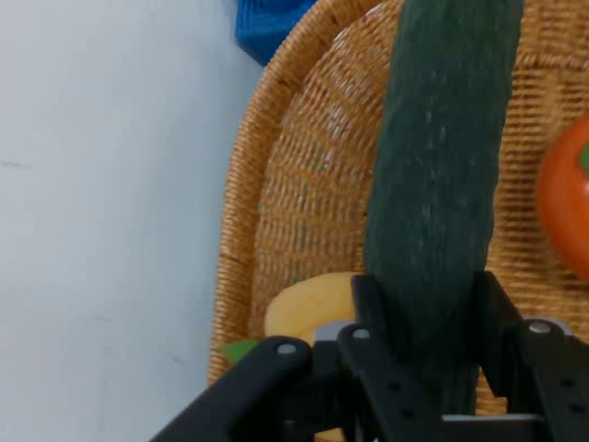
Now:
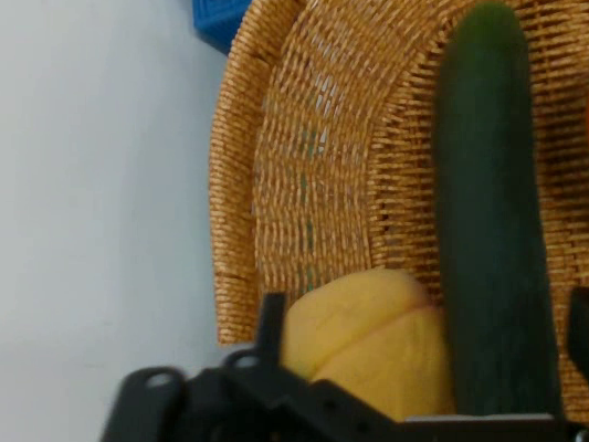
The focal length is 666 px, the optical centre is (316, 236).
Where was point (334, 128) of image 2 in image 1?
[338, 150]
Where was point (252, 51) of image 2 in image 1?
[279, 78]
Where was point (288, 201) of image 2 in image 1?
[290, 205]
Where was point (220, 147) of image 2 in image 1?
[240, 152]
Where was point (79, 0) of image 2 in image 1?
out of view
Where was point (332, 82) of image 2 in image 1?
[343, 112]
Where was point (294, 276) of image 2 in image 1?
[284, 268]
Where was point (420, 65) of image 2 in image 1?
hidden
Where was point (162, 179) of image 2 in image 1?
[184, 166]
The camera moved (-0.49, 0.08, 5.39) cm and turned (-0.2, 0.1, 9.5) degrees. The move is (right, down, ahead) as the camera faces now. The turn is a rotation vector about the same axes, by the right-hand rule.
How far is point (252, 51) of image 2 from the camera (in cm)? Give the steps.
In image 1: (279, 78)
Lens distortion: small
Corrected for the turn = (279, 78) rotated by (0.2, -0.1, -9.5) degrees = (252, 84)
Disparity in y = 84 - 51 = 33 px
Pixels from centre = 84 - 236 = -152 px
Depth = (focal length * move down - pixels from centre * move ahead) / disparity = (666 * 0.08 - (-152) * 5.39) / 33 = (53.28 - (-819.28)) / 33 = 872.56 / 33 = 26.4 cm
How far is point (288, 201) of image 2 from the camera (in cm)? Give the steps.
In image 1: (290, 205)
Lens distortion: small
Corrected for the turn = (290, 205) rotated by (0.2, -0.1, -9.5) degrees = (284, 207)
Disparity in y = 207 - 201 = 6 px, too small to triangulate
Depth ~ 29.2 cm
